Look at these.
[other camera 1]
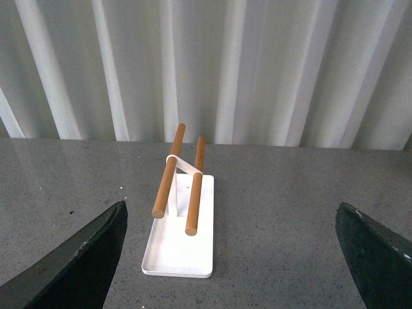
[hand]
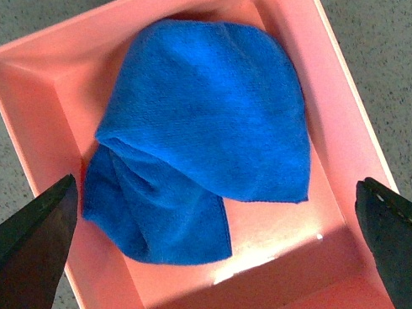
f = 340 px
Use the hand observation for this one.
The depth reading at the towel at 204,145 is 28 cm.
